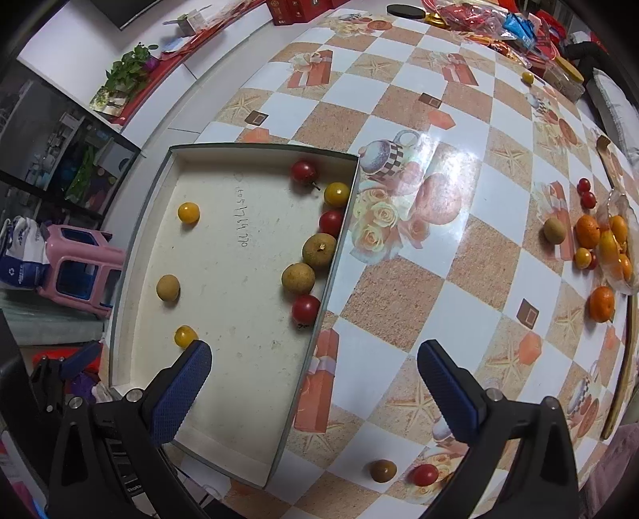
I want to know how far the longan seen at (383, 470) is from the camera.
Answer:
14.4 cm
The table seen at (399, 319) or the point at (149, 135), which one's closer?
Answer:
The table seen at (399, 319)
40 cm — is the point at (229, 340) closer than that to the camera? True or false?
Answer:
True
